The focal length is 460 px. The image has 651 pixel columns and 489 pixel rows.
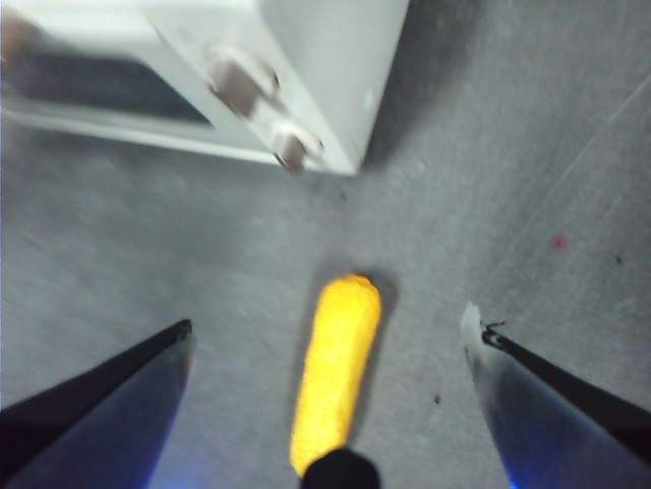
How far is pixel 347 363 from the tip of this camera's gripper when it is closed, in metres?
0.17

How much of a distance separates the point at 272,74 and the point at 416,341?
0.20m

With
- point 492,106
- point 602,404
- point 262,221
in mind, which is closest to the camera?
point 602,404

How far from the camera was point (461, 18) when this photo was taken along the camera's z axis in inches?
14.80

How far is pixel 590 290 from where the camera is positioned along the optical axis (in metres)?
0.30

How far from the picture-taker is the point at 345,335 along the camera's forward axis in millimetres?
298

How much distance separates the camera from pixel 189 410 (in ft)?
1.16

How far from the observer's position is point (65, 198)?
1.449 feet

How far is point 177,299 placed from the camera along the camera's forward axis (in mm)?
381

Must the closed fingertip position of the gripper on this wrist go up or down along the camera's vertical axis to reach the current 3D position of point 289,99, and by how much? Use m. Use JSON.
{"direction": "up", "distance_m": 0.102}

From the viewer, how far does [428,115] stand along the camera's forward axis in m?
0.36

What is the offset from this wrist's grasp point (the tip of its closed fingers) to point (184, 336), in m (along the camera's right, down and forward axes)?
(-0.038, -0.002, -0.017)

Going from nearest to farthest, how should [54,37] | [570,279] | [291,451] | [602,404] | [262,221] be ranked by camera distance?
[602,404] → [54,37] → [570,279] → [291,451] → [262,221]

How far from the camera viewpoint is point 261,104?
0.26 m

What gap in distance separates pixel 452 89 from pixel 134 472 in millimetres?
342

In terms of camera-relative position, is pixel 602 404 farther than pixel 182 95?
No

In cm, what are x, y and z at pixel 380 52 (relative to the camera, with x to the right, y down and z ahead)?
(3.3, -13.1, 31.7)

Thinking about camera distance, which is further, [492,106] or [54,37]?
[492,106]

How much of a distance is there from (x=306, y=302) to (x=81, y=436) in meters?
0.27

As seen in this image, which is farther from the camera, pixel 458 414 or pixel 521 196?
pixel 521 196

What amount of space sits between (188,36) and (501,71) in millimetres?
244

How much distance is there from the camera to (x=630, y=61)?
0.33m

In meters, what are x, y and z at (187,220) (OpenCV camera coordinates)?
(-0.127, -0.020, 0.398)

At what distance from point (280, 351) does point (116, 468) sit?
0.26 m

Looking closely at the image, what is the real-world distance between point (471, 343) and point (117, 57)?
0.24 metres

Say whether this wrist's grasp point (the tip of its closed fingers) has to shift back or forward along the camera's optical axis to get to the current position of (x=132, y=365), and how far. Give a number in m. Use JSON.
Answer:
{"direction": "back", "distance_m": 0.036}

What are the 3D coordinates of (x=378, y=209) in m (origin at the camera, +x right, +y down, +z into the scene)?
(0.035, -0.026, 0.354)
